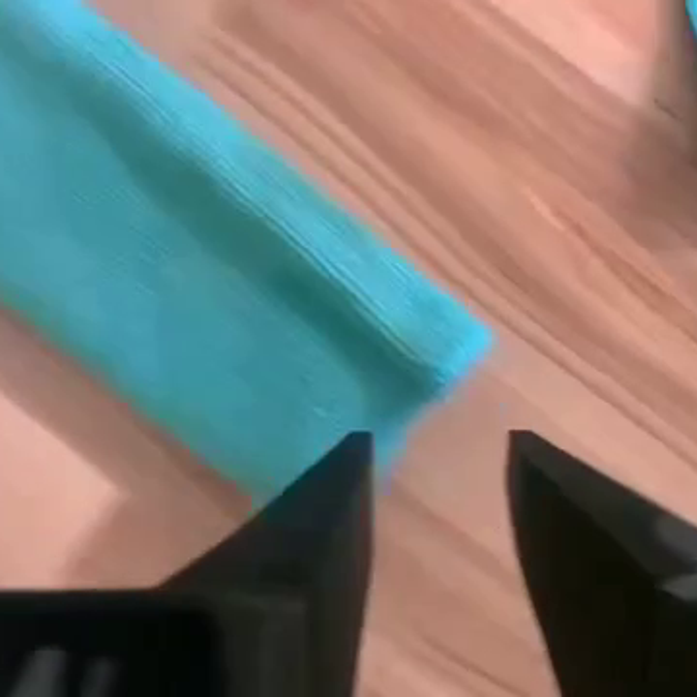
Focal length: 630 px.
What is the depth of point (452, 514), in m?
0.17
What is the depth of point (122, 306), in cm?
17.0
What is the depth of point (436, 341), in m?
0.16
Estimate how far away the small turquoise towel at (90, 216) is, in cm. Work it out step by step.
Real size ≈ 7.7 cm
Edges: (19, 312), (188, 86)
Size in pixels = √((188 − 19)² + (312 − 86)²) = 282 px
Distance = focal length × real size ÷ size in pixels = 630 × 7.7 ÷ 282 = 17.2 cm
